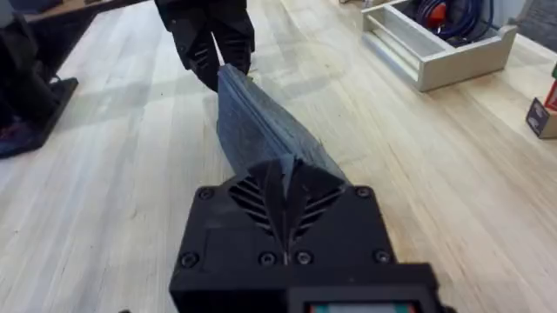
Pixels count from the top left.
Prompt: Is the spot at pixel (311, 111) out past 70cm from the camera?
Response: Nope

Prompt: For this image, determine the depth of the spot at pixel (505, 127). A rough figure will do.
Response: Depth: 32cm.

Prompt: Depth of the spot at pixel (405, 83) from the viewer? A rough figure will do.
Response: The camera is 41cm from the spot at pixel (405, 83).

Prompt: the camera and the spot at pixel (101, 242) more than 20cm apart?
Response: Yep

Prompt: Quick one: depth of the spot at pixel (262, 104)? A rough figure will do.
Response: Looks like 26cm.

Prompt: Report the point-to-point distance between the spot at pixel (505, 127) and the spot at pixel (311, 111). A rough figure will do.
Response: Somewhere around 21cm.

